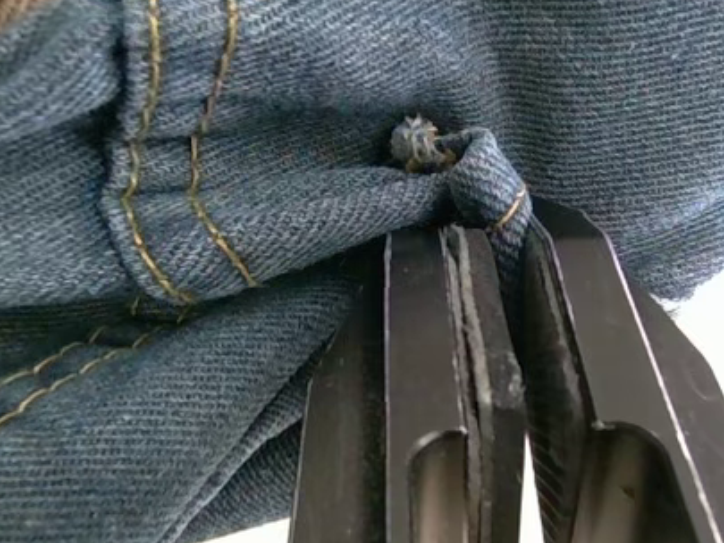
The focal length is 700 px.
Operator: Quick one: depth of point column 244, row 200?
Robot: Roughly 8.2 cm from the viewpoint.
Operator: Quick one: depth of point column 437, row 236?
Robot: Roughly 8.1 cm from the viewpoint.
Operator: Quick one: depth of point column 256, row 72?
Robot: Roughly 7.3 cm from the viewpoint.
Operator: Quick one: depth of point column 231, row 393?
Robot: Roughly 8.2 cm from the viewpoint.
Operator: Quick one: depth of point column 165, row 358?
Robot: Roughly 8.3 cm from the viewpoint.
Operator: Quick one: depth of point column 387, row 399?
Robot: Roughly 6.1 cm from the viewpoint.
